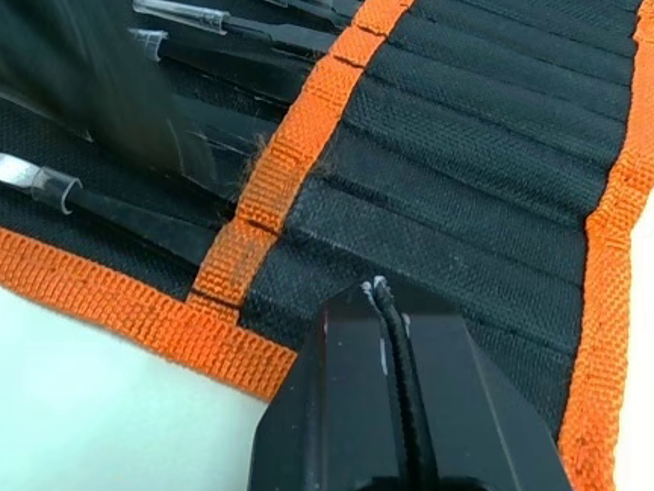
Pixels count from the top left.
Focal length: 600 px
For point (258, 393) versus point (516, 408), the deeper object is point (258, 393).
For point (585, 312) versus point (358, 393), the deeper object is point (585, 312).
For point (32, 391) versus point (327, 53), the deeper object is point (327, 53).
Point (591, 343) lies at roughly 0.106m from the camera.
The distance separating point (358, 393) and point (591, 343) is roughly 0.061m.
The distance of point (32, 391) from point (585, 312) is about 0.099m.
